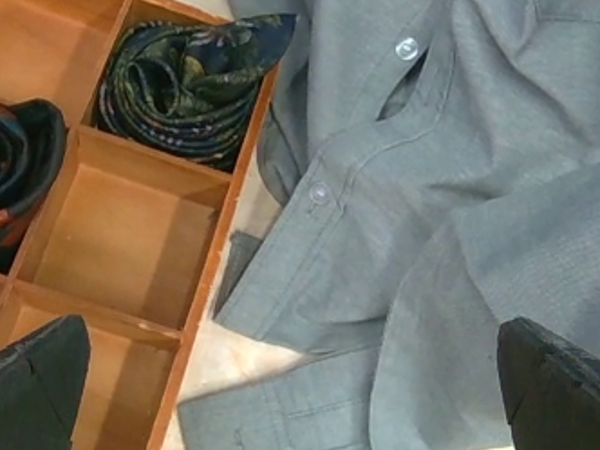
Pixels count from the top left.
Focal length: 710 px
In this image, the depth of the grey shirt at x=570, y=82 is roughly 12.0in.
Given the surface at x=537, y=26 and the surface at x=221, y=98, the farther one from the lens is the surface at x=221, y=98.
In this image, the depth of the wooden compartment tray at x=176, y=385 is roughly 12.8in.
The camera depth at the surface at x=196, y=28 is 14.5in.
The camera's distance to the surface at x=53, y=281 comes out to 14.4in.
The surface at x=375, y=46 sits 14.3in from the camera.
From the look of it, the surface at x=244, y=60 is 14.7in from the camera.
